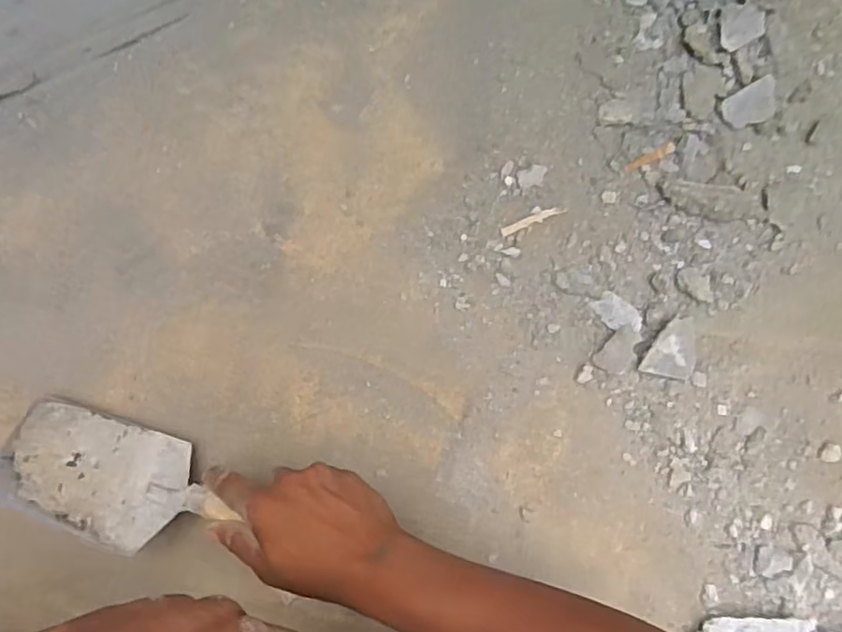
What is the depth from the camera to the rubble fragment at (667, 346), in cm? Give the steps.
Opposite edges: (675, 318), (675, 380)
True span parallel to the image plane ≈ 5.1 cm
Apparent span = 380 − 318 = 62 px
Focal length ≈ 620 px
Distance = focal length × true span / apparent span = 620 × 5.1 / 62 = 51.0 cm
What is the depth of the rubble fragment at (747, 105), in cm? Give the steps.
Opposite edges: (719, 116), (776, 82)
True span parallel to the image plane ≈ 5.3 cm
Apparent span = √((776 − 719)² + (116 − 82)²) = 66 px
Distance = focal length × true span / apparent span = 620 × 5.3 / 66 = 49.8 cm
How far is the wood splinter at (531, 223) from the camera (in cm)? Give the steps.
Opposite edges: (500, 235), (558, 207)
True span parallel to the image plane ≈ 5.3 cm
Apparent span = √((558 − 500)² + (235 − 207)²) = 64 px
Distance = focal length × true span / apparent span = 620 × 5.3 / 64 = 51.3 cm
